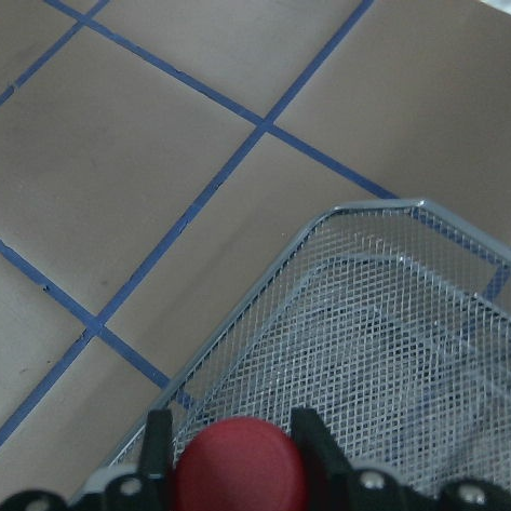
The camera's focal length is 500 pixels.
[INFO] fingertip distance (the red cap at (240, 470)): 20 millimeters
